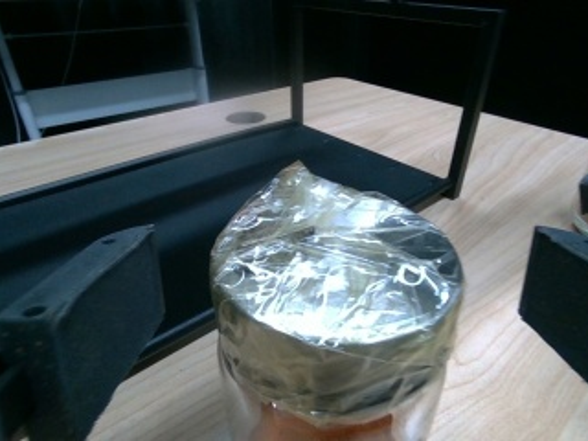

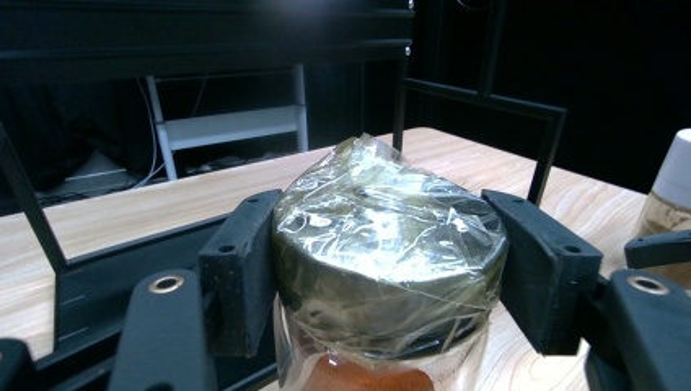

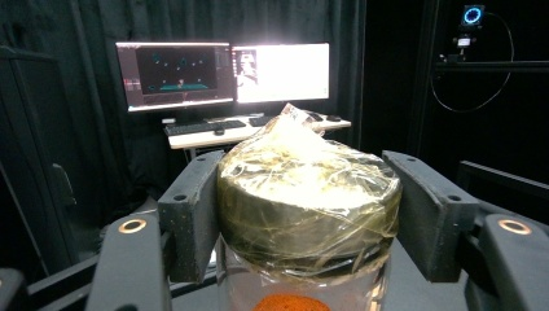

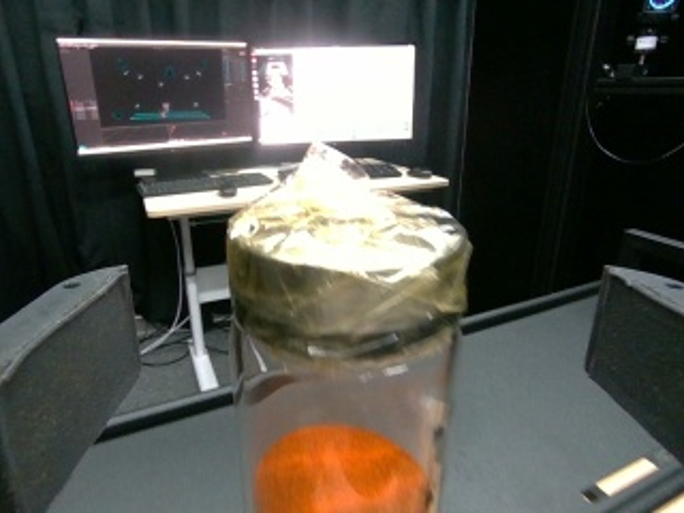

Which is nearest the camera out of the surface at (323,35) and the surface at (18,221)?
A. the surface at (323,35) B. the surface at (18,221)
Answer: B
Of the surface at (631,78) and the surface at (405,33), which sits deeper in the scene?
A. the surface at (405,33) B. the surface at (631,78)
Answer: A
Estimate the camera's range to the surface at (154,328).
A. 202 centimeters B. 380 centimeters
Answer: A
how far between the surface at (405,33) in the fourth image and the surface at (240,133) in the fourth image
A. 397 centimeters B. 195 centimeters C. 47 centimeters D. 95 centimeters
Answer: D
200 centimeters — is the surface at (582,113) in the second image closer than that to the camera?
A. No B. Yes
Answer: B
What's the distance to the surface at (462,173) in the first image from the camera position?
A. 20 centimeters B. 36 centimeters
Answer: B
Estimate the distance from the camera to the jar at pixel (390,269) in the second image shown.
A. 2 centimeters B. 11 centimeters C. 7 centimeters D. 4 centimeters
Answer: C
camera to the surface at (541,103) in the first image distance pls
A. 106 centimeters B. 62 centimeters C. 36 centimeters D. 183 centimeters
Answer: A
